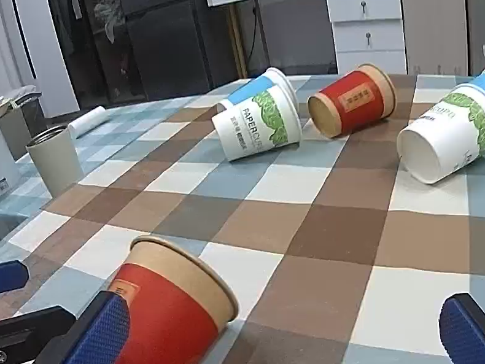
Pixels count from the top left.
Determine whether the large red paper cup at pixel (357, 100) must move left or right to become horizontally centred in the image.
Left.
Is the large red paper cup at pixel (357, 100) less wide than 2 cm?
No.
